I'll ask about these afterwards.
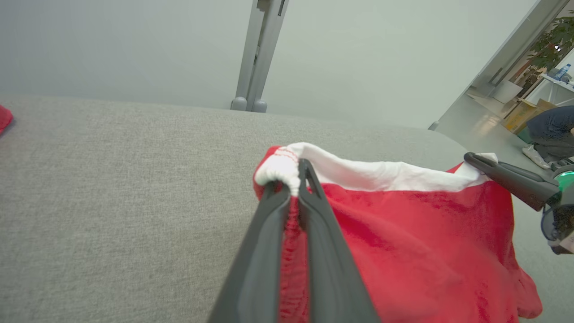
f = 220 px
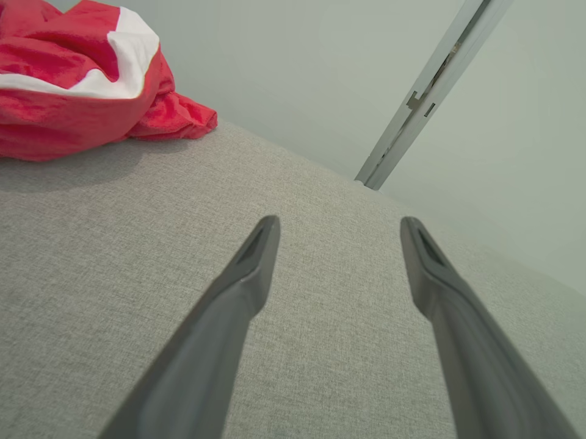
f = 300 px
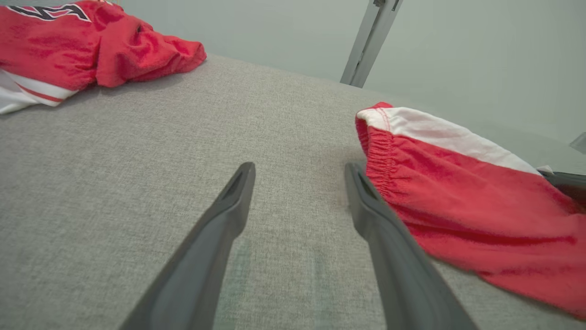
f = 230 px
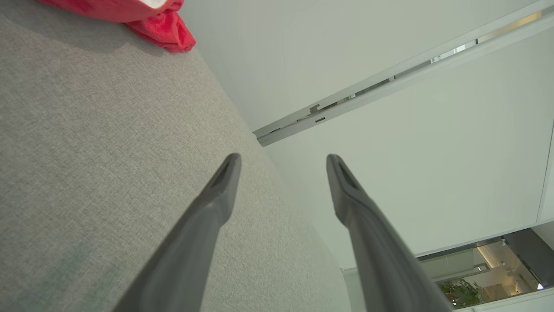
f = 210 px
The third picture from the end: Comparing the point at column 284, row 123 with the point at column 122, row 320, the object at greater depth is the point at column 284, row 123.
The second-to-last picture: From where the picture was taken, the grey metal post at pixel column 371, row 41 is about 0.601 m away.
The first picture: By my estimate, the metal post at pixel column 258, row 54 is 0.563 m from the camera.
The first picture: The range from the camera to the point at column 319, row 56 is 0.620 m.
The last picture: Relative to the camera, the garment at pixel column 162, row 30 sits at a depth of 0.239 m.
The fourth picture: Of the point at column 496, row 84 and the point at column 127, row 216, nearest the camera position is the point at column 127, row 216.
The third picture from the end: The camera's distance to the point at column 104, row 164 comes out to 0.272 m.
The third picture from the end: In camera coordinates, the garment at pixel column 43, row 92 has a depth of 0.192 m.
